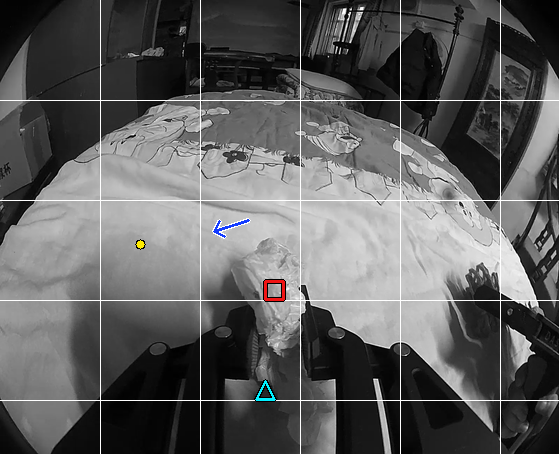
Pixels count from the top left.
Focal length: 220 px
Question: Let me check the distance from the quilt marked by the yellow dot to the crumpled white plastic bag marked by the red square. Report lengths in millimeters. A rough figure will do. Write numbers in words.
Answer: One hundred thirteen millimetres

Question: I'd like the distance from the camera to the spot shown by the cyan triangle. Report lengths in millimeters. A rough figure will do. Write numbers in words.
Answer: Eighty-seven millimetres

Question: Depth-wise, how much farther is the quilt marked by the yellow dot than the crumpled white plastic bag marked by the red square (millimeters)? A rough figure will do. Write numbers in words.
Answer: Fifty-five millimetres

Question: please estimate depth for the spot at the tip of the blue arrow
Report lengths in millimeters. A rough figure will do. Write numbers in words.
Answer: One hundred fifty-one millimetres

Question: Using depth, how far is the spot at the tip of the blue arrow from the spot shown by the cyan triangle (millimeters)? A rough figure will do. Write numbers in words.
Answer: One hundred ten millimetres

